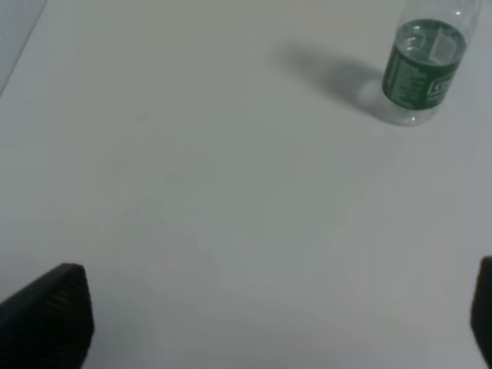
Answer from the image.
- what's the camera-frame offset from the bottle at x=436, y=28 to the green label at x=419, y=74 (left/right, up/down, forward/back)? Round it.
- left 1 cm, then down 3 cm, then forward 2 cm
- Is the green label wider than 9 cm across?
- no
